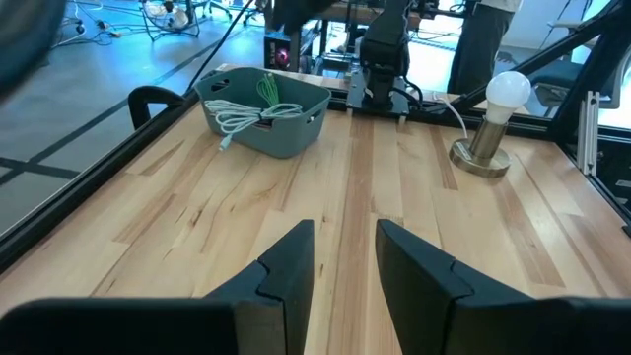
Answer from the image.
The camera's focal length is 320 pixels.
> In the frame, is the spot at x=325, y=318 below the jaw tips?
Yes.
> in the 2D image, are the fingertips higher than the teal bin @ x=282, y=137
No.
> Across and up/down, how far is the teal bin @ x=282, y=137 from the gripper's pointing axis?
Left 6.3 cm / down 4.6 cm.
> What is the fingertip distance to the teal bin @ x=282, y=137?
37.8 cm.
